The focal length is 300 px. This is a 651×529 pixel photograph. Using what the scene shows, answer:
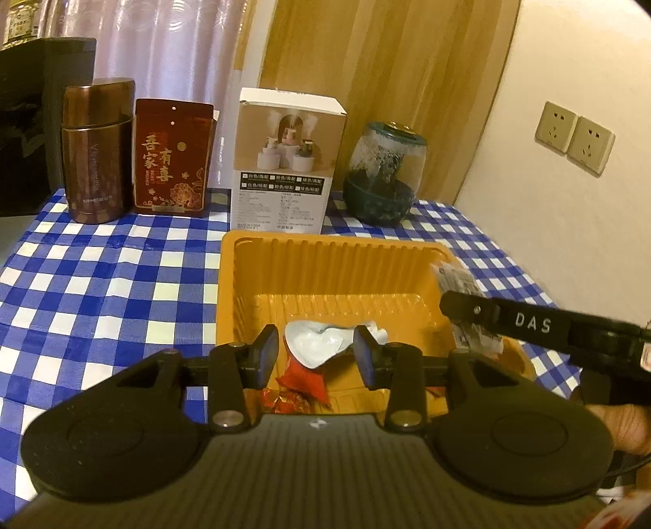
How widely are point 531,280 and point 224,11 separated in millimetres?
1338

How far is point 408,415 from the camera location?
0.06 meters

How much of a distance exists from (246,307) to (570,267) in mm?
551

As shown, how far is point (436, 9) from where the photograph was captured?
1.285 feet

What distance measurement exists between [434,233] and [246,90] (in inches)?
16.19

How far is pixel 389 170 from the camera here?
446 mm

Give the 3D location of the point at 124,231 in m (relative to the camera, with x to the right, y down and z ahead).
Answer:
(-0.261, -0.035, 0.352)

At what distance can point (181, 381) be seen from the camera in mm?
81

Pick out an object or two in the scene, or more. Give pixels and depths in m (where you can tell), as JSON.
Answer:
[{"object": "orange plastic tray", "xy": [338, 261], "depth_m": 0.336}, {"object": "white carton", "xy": [287, 161], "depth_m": 0.372}, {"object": "white snack packet", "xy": [320, 346], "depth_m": 0.252}, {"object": "green glass jar", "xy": [385, 175]}, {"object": "brown tin", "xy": [97, 151], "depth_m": 0.298}, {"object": "red box", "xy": [173, 159], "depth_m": 0.358}]

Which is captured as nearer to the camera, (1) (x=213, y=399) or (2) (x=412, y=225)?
(1) (x=213, y=399)

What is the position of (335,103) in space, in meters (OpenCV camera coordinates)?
(0.025, -0.209, 0.377)

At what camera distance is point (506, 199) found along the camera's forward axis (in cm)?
55.8

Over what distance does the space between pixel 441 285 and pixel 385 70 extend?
1.381 feet

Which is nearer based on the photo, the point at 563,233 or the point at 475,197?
the point at 563,233

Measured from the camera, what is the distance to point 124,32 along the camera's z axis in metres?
0.79

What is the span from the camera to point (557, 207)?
0.44 metres

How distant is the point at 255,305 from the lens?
313 millimetres

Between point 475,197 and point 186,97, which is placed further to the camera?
point 186,97
